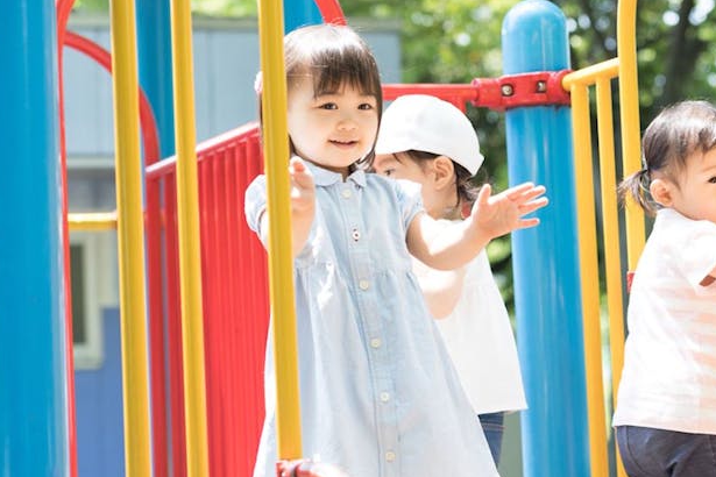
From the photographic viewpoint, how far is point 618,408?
3655mm

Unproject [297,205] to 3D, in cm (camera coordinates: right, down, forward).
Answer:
(-10, -6, 281)

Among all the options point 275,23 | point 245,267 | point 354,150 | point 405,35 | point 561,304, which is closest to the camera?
point 275,23

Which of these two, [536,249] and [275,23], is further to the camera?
[536,249]

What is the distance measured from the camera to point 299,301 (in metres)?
2.98

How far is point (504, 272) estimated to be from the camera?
49.7ft

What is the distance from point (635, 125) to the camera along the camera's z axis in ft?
12.4

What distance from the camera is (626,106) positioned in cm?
375

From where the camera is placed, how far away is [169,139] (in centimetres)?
562

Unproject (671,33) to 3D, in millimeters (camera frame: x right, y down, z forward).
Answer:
(2695, -1770, 14091)

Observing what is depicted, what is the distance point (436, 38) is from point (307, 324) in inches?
506

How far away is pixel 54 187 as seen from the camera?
98.7 inches

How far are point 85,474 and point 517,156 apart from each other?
774 centimetres

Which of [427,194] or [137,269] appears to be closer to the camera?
[137,269]

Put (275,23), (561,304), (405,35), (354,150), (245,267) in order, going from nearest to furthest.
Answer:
(275,23)
(354,150)
(245,267)
(561,304)
(405,35)

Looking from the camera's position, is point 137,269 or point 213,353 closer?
point 137,269

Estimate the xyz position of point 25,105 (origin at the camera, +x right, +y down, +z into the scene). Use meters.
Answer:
(-0.51, -0.20, 2.47)

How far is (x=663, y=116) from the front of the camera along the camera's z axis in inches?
140

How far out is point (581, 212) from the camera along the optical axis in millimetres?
4349

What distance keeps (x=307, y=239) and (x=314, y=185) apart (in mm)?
99

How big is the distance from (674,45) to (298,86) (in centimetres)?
1143

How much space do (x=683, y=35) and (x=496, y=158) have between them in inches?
79.3

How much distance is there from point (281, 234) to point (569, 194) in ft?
7.38
